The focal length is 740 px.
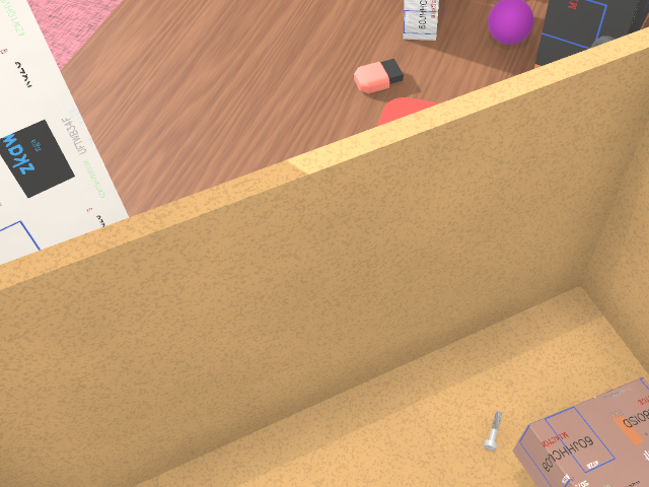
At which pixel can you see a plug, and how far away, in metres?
(377, 76), 0.625 metres

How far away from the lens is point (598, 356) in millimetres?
475

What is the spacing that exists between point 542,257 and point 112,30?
1.538 ft

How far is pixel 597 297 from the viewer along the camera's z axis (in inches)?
19.30

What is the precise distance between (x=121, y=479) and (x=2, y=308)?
189 millimetres

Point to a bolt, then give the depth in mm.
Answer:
(493,433), 445 mm

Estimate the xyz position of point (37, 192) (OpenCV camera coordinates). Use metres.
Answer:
(-0.155, -0.028, 0.406)

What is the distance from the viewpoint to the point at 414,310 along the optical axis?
428 mm

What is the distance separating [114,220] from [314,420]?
17.4 centimetres

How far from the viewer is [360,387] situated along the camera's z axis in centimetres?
47.5

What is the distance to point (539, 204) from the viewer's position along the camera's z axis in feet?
1.293

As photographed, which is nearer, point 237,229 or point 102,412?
point 237,229

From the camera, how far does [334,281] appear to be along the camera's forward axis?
36.6cm

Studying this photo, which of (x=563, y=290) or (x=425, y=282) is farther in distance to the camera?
(x=563, y=290)

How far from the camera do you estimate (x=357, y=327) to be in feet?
1.357

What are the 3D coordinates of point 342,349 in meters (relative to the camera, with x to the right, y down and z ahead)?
(0.010, 0.061, 0.427)

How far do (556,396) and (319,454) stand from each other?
153mm

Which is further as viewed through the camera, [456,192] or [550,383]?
[550,383]

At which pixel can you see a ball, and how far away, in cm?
(510, 21), 62.8 cm

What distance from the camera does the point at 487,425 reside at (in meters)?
0.454
